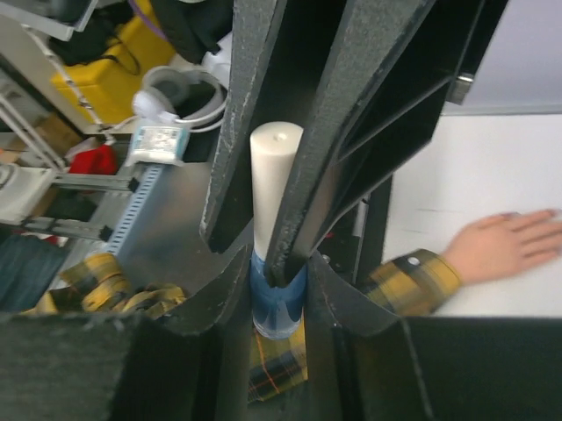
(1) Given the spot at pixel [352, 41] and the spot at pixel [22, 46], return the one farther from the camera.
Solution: The spot at pixel [22, 46]
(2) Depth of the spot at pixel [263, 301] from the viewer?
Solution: About 0.118 meters
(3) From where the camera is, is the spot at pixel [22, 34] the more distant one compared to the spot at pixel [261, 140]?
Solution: Yes
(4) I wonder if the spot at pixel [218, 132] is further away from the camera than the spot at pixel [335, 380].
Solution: Yes
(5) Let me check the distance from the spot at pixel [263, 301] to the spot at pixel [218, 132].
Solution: About 0.684 meters
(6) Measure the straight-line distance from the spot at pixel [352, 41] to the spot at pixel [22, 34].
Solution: About 2.702 meters
